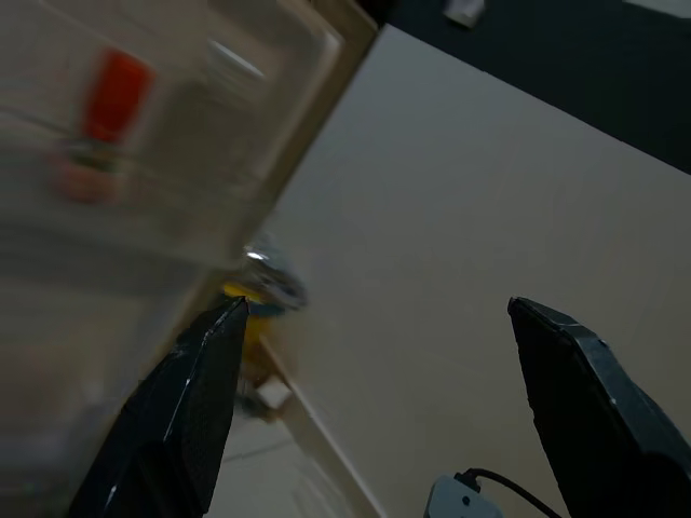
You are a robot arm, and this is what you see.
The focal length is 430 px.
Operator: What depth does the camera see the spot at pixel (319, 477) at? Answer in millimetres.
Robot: 1061 millimetres.
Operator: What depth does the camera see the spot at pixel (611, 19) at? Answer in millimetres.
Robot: 860 millimetres.
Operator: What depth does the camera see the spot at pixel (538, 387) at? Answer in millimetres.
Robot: 95 millimetres.
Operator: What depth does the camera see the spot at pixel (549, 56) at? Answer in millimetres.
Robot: 900 millimetres.
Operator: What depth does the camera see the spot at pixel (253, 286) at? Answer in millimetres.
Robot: 1023 millimetres.
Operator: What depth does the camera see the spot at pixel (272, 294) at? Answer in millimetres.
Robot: 1056 millimetres.
